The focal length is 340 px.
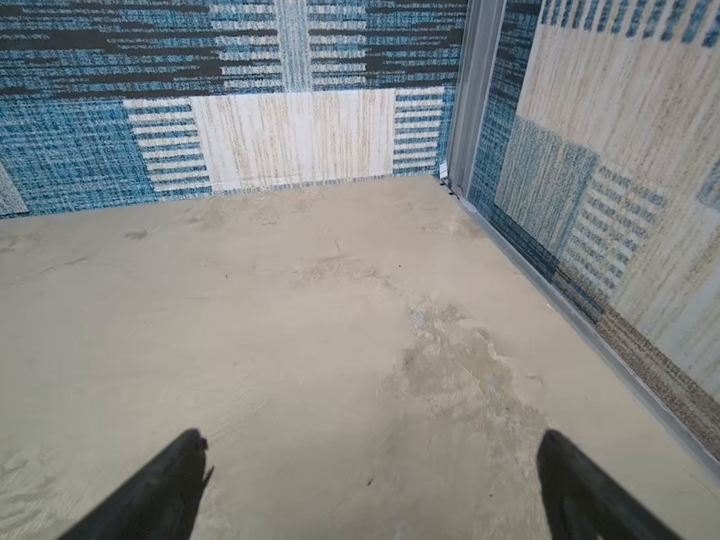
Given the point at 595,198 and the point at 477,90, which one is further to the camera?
the point at 477,90

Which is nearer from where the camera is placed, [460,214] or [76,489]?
[76,489]

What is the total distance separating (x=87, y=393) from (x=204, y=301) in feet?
0.312

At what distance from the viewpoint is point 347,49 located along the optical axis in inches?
16.12

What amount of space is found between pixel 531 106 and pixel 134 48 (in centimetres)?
43.7

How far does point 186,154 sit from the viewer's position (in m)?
0.434

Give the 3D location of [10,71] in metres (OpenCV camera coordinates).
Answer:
(-0.355, -0.189, 0.353)

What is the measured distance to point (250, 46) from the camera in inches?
15.25

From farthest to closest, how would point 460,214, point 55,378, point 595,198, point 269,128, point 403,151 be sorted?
point 403,151
point 269,128
point 460,214
point 595,198
point 55,378

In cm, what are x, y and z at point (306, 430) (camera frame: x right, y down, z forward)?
(-3.3, 9.3, 21.2)

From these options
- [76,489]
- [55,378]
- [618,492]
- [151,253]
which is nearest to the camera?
[618,492]

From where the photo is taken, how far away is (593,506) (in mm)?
72

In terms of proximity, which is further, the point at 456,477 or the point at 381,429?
the point at 381,429

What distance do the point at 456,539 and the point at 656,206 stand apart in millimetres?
271

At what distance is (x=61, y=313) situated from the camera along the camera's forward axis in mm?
286

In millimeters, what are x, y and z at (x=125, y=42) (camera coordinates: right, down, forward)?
(-246, -225, 362)

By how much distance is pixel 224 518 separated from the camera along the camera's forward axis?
0.178 metres

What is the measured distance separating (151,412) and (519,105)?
45.3 cm

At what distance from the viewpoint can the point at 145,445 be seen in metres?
0.206

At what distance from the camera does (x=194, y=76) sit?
391mm

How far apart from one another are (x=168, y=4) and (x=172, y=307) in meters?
0.296

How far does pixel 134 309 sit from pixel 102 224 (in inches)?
6.14

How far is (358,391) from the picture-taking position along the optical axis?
0.232 meters
